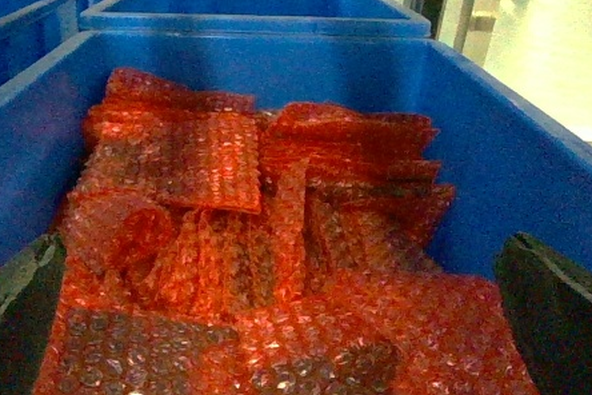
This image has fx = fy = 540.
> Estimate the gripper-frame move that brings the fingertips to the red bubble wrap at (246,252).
0.001 m left, then 0.166 m down, then 0.175 m forward
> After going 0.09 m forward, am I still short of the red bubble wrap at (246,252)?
yes
